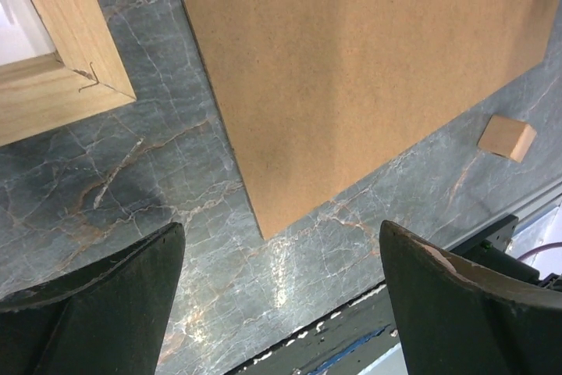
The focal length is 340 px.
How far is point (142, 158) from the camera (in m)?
0.135
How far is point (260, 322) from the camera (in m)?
0.224
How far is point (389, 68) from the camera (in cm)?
19.2
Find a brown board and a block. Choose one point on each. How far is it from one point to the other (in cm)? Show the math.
Brown board: pixel (342, 76), depth ≈ 17.5 cm
Block: pixel (507, 137), depth ≈ 28.3 cm
Gap across the image ≈ 15.9 cm
Depth gap = 28.3 - 17.5 = 10.8 cm
Total distance = sqrt(gap across the image^2 + depth gap^2) = sqrt(15.9^2 + 10.8^2) = 19.2 cm
